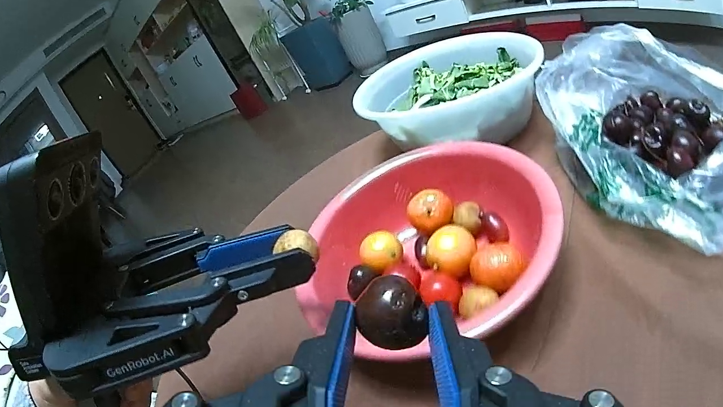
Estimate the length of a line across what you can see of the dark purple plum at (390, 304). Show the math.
Physical size ≈ 2.7 cm
Opposite edges: (390, 275), (390, 350)
Size in pixels = 350 − 275 = 75 px
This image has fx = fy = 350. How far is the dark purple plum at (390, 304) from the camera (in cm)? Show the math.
Distance from the camera = focal length × physical size ÷ size in pixels = 350 × 2.7 ÷ 75 = 12.6 cm
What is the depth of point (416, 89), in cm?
45.5
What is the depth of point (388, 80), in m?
0.455
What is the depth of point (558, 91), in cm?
24.4
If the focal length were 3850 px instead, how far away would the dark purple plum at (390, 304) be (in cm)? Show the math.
Distance from the camera = focal length × physical size ÷ size in pixels = 3850 × 2.7 ÷ 75 = 138.6 cm
